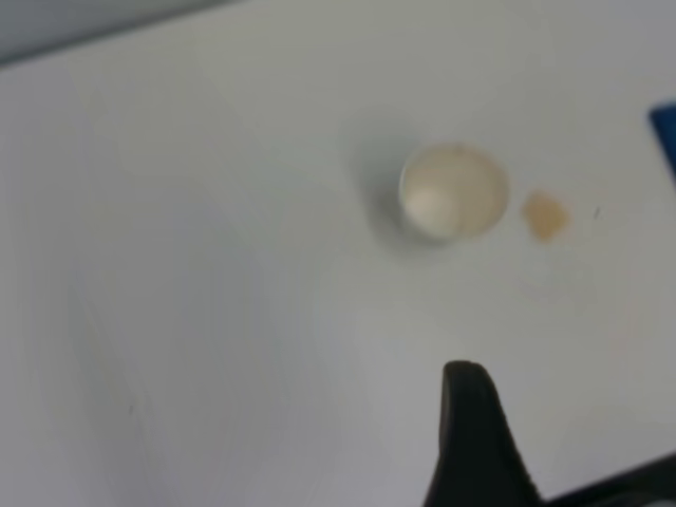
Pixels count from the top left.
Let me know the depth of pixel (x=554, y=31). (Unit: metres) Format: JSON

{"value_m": 0.655}

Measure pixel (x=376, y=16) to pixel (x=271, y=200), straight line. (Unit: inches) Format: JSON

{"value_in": 8.5}

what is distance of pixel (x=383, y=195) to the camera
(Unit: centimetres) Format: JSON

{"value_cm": 61.9}

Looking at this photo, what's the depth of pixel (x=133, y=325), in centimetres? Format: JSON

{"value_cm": 58.7}

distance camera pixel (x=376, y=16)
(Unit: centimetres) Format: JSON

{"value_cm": 64.9}

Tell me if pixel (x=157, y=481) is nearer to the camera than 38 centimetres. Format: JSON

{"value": false}

